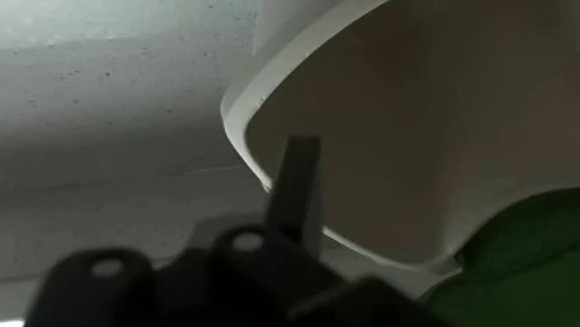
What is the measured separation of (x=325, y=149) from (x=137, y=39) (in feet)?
0.735

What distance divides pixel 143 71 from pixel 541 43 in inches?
13.47

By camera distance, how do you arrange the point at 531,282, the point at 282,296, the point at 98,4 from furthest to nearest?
1. the point at 98,4
2. the point at 531,282
3. the point at 282,296

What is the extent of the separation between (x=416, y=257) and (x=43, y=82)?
36.8 cm

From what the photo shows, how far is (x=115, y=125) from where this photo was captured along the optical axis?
73.2 centimetres

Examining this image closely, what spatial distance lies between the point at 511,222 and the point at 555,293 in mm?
53

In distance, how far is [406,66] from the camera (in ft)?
1.995

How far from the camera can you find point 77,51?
0.669 metres

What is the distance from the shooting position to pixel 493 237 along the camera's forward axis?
0.504 meters

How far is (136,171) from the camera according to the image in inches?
30.55

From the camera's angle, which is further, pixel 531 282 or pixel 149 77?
pixel 149 77

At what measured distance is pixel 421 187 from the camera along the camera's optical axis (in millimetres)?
541

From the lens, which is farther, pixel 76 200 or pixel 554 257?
pixel 76 200

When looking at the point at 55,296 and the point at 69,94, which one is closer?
the point at 55,296

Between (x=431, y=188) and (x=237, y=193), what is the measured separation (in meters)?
0.272

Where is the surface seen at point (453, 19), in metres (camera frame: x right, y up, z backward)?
(0.130, 0.114, -0.600)

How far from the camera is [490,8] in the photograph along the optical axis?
22.89 inches

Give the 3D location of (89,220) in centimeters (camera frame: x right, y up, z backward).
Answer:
(-18.6, -5.2, -76.5)

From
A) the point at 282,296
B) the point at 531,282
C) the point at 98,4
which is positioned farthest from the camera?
the point at 98,4

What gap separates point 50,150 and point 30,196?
0.063 metres

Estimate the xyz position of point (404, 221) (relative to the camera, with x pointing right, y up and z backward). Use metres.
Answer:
(0.077, -0.039, -0.523)

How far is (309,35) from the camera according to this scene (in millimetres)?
409

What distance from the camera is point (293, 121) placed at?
0.519m
